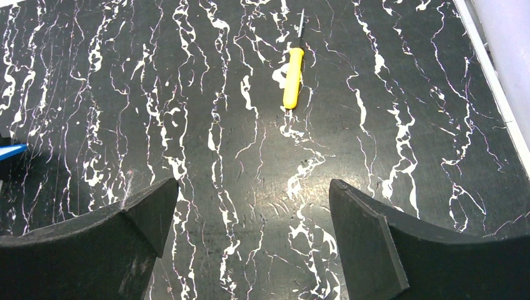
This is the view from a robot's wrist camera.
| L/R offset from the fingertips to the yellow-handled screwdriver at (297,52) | 53mm right. |
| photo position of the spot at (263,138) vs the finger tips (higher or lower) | Higher. |
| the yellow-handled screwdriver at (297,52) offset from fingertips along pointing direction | 246mm. |
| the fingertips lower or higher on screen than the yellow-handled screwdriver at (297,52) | Lower. |
